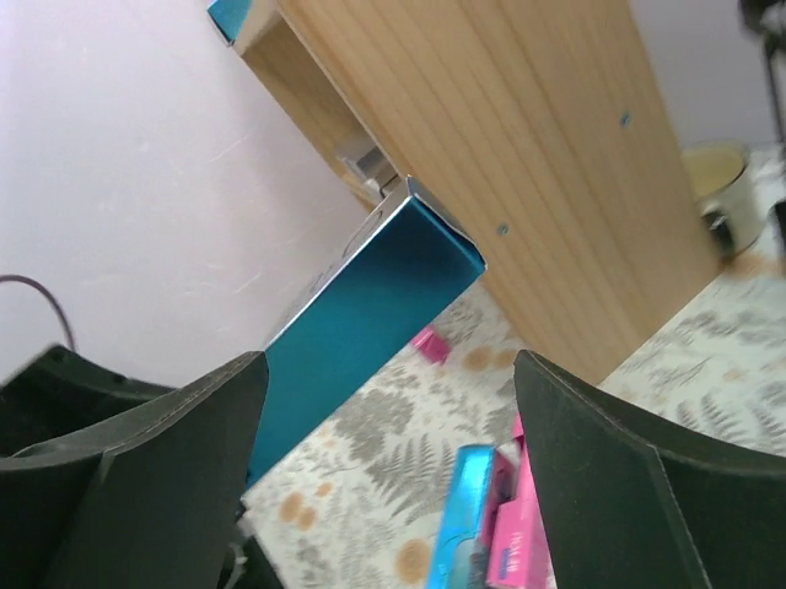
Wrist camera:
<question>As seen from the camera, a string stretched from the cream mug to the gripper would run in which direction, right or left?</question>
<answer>left</answer>
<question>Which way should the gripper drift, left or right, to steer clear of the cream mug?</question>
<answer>left</answer>
